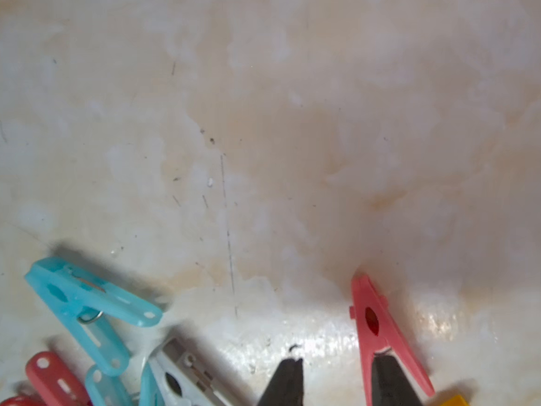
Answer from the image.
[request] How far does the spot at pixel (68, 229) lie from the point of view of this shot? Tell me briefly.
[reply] Estimated at 0.164 meters.
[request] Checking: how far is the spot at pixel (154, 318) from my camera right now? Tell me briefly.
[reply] 0.152 meters or so.
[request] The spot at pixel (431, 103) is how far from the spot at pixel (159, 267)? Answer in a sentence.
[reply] I'd say 0.140 meters.
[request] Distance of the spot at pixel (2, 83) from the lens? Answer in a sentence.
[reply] The spot at pixel (2, 83) sits about 0.166 meters away.
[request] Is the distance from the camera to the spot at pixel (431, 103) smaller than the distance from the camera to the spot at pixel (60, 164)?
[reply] yes
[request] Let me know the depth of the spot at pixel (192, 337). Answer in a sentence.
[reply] It's roughly 0.155 meters from the lens.
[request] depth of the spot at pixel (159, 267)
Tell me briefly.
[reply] 0.156 meters, roughly.
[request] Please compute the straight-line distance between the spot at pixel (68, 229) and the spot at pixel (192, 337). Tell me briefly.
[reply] Approximately 0.073 meters.
